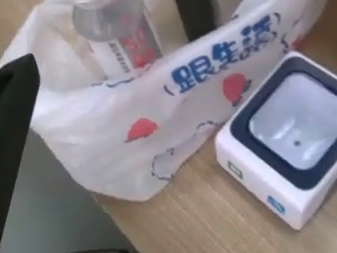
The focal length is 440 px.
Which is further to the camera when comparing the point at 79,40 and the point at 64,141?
the point at 79,40

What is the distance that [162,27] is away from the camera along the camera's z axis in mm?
481

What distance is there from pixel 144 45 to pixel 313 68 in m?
0.142

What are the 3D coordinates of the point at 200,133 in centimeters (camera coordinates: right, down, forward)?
(3.0, 0.6, 40.5)

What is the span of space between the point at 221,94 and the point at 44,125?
0.507ft

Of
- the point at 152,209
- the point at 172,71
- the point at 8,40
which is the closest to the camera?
the point at 172,71

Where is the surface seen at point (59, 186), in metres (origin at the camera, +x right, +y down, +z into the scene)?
(-0.312, 0.171, 1.273)

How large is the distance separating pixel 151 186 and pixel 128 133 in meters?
0.072

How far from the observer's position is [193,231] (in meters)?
0.393

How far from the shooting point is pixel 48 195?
1272 mm

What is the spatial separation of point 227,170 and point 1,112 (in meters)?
0.321

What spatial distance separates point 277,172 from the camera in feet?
1.113

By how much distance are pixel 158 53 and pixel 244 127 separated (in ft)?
0.310

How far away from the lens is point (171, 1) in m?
0.471

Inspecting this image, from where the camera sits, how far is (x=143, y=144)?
0.372m

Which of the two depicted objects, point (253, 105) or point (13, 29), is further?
point (13, 29)

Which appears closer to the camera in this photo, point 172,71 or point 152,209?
point 172,71

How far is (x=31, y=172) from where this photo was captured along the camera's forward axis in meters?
1.316

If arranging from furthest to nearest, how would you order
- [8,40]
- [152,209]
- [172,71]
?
1. [8,40]
2. [152,209]
3. [172,71]

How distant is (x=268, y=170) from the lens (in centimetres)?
34.3

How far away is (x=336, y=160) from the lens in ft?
1.074

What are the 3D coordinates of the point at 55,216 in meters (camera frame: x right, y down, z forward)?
(-0.313, 0.246, 1.237)

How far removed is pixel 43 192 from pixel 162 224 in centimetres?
95.2
